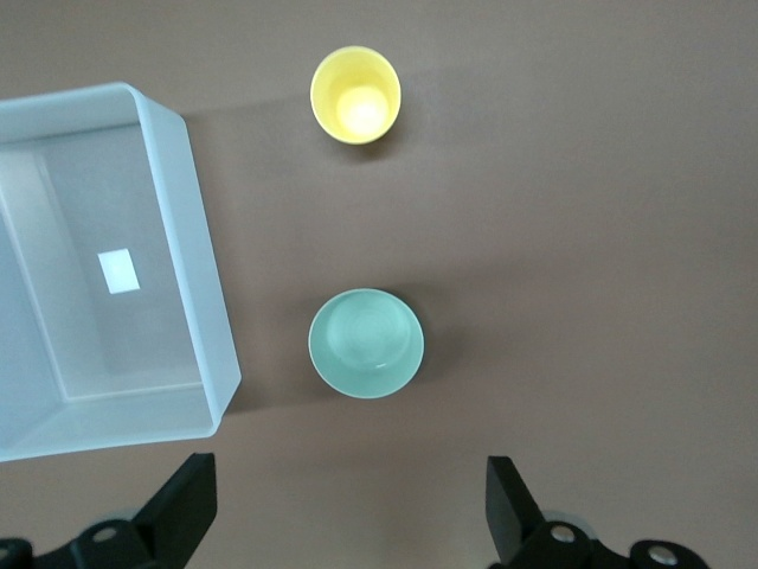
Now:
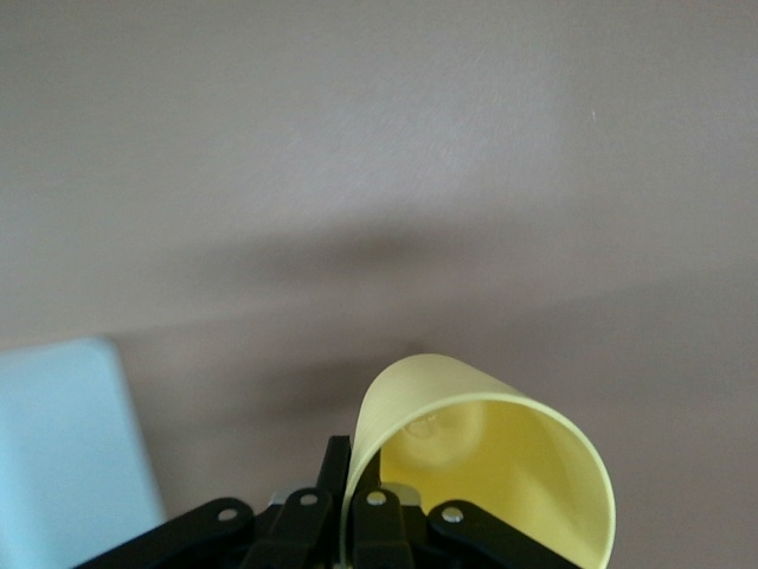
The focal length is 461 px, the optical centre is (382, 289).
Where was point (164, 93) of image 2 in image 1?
out of view
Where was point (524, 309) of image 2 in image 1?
[408, 88]
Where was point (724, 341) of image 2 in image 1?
[524, 112]
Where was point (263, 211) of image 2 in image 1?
[265, 25]
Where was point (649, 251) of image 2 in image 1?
[478, 54]
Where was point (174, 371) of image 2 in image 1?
[214, 121]
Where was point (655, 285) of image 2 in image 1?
[483, 75]
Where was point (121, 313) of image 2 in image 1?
[186, 85]
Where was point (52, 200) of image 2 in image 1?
[152, 16]
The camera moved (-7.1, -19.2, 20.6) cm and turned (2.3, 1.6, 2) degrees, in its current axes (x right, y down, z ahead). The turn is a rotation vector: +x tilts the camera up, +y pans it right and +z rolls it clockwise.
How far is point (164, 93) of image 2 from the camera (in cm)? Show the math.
Match in image 1: out of view, so can't triangulate
Depth by eye ≈ 22.6 cm
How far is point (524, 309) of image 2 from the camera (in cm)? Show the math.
Match in image 1: (408, 88)
Lens distortion: small
Corrected for the turn = (408, 88) rotated by (-2.3, -1.6, -2) degrees = (388, 109)
Parallax in y = 109 − 309 = -200 px
Pixels from centre = 109 − 289 = -180 px
Depth = (focal length × move down − pixels from centre × move ahead) ÷ parallax = (461 × (-19.2) − (-180) × 20.6) ÷ (-200) = (-8851.2 − (-3708)) ÷ (-200) = -5143.2 ÷ (-200) = 25.7 cm
